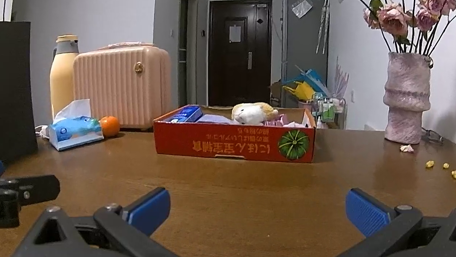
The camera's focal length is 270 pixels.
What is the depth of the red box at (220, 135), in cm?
54.5
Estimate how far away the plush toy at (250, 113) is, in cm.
60.3
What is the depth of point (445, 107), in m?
0.732
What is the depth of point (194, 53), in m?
4.234
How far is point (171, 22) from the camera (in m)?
3.225
